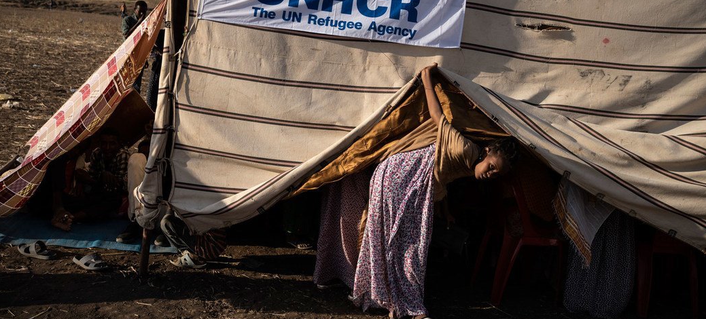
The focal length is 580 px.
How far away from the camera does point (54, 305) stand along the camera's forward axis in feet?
11.4

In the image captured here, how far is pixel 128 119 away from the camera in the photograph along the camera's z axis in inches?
189

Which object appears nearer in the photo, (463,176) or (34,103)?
(463,176)

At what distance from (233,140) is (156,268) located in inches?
42.5

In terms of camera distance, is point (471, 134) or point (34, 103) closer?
point (471, 134)

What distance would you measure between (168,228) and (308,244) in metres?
1.13

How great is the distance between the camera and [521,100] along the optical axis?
3851mm

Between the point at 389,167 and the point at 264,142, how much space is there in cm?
87

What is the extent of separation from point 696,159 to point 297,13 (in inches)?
106

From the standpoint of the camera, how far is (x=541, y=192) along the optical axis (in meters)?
3.79

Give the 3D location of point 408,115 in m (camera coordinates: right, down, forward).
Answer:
(0.36, -0.29, 3.76)

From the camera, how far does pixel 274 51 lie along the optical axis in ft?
12.4

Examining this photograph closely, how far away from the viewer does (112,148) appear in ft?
15.5

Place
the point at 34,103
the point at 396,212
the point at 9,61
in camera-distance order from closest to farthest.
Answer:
1. the point at 396,212
2. the point at 34,103
3. the point at 9,61

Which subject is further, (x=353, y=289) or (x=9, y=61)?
(x=9, y=61)

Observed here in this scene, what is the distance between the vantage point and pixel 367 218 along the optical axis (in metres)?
3.67

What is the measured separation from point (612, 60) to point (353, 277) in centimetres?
222

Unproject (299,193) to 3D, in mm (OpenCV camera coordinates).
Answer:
(-347, 217, 3767)

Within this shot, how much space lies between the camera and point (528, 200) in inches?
147

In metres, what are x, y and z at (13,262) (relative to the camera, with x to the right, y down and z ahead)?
(-2.30, 0.70, 3.93)

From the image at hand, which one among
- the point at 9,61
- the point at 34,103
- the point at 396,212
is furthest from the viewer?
the point at 9,61

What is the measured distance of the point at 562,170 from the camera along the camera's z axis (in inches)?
141

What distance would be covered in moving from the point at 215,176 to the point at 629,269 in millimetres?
2832
